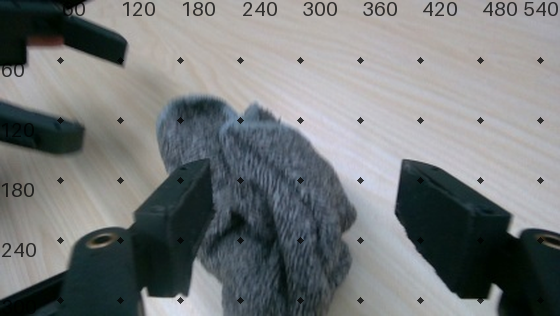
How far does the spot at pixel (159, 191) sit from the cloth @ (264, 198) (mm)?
I get 71 millimetres.
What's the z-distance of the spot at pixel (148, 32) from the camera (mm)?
Estimated at 346 millimetres.
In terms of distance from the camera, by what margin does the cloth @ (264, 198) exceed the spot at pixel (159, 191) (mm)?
The cloth @ (264, 198) sits 65 millimetres further back.
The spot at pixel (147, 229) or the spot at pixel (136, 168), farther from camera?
The spot at pixel (136, 168) is more distant.
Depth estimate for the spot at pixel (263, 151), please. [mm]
Looks like 149 millimetres.
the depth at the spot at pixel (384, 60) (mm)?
Maybe 269 millimetres.
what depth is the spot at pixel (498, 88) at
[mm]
The camera is 235 millimetres from the spot at pixel (498, 88).
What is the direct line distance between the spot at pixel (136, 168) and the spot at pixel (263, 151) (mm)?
About 144 millimetres, straight-line.
